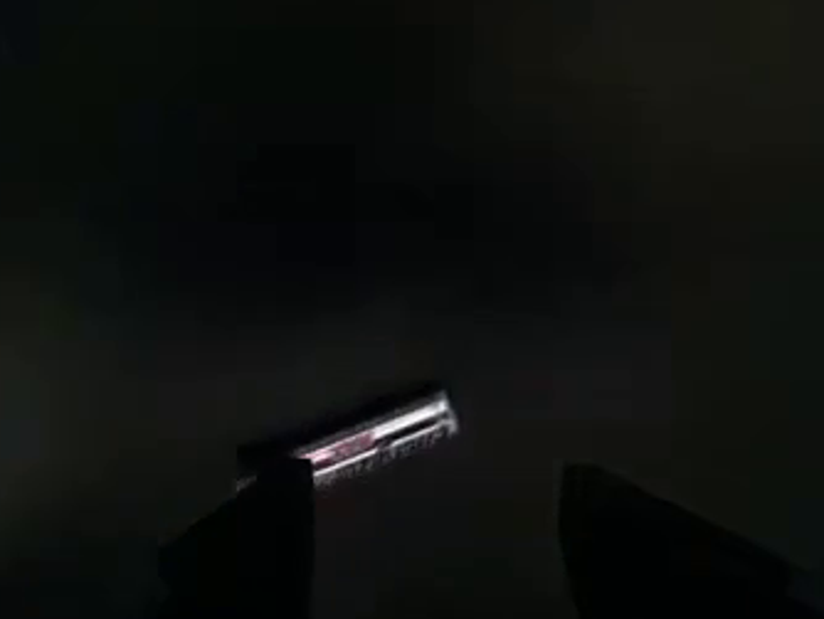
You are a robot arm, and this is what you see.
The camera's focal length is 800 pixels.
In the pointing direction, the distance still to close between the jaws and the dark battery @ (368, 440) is 5 cm.
